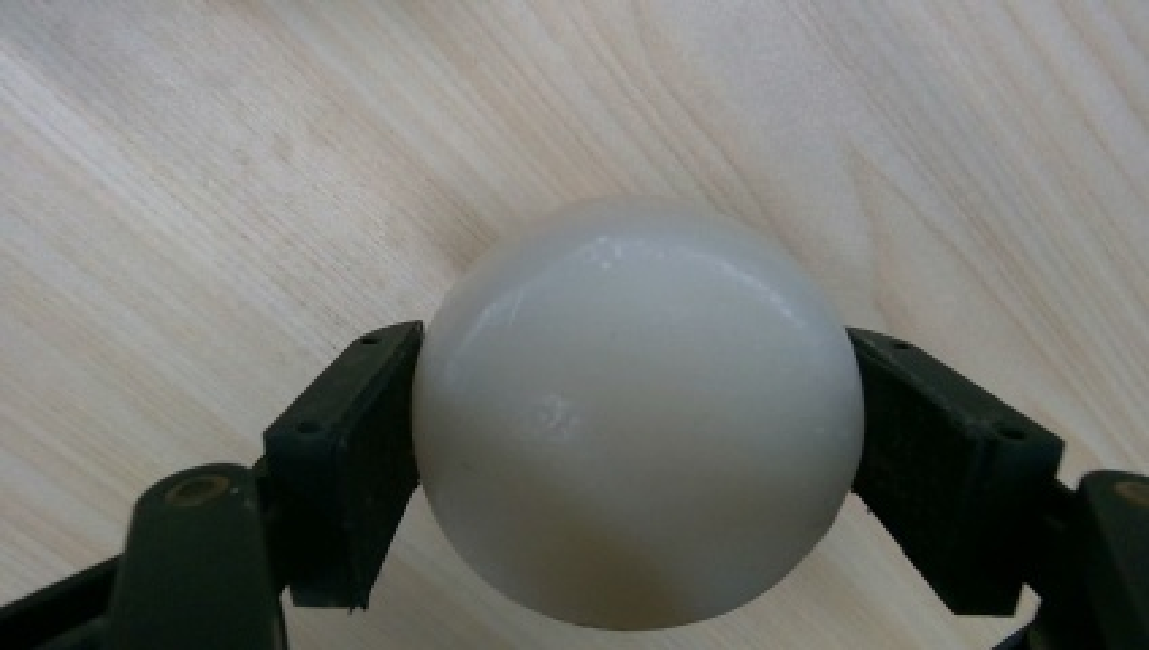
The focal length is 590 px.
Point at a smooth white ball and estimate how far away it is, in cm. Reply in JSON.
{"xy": [640, 385], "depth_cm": 7.6}
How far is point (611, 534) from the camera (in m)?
0.082
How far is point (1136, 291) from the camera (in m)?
0.143
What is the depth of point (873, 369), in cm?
8.4
